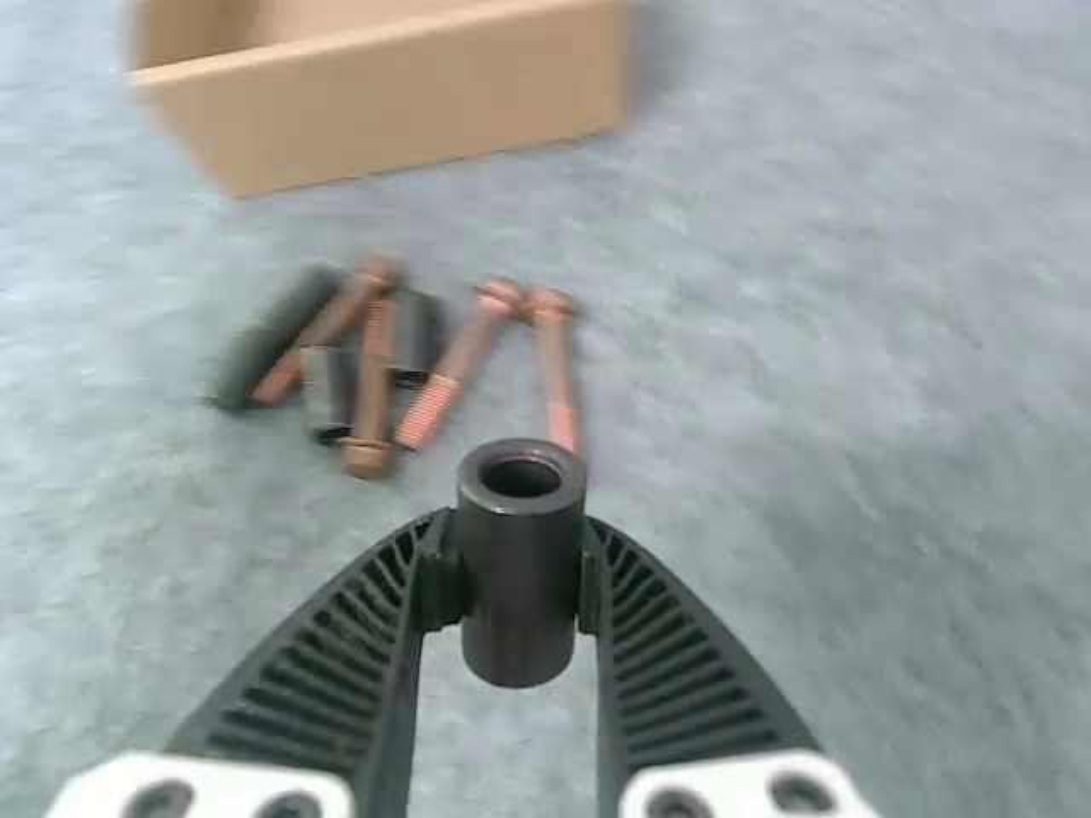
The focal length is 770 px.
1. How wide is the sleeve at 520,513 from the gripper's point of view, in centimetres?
1.9cm
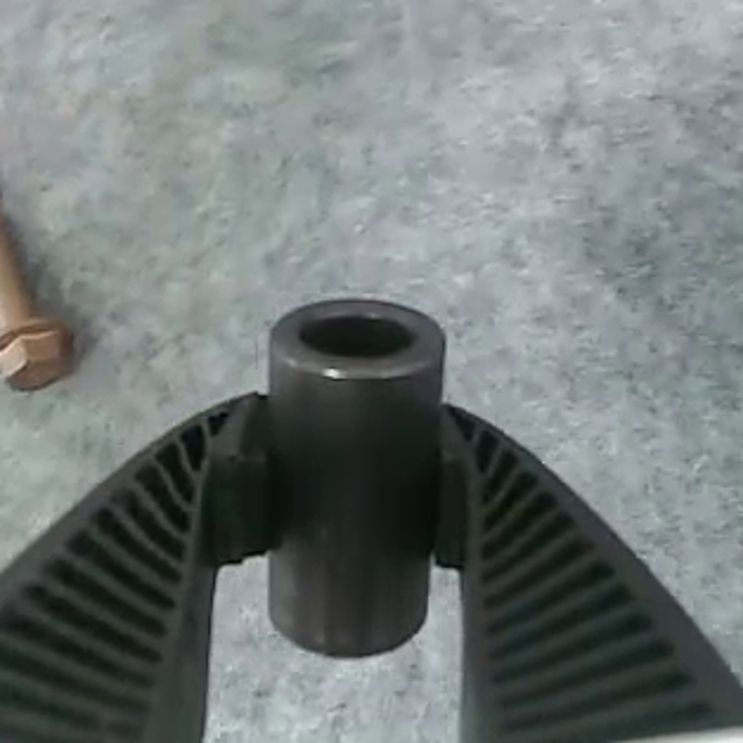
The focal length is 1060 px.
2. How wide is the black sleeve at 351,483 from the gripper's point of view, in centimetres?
1.7cm
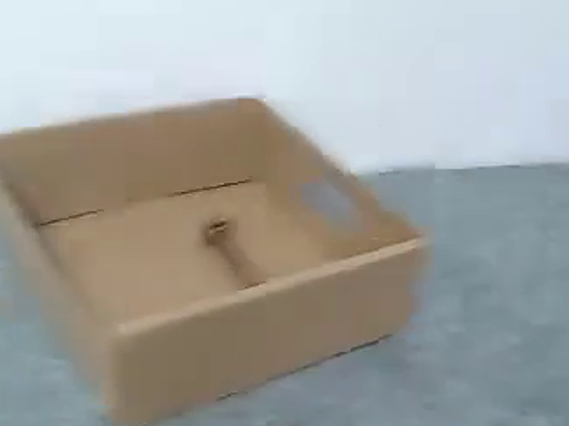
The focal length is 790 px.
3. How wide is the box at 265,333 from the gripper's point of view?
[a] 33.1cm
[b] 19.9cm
b
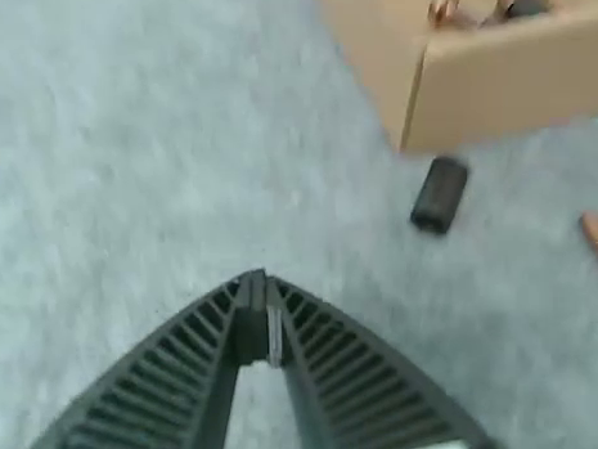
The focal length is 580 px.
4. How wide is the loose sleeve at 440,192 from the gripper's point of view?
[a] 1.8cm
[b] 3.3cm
a
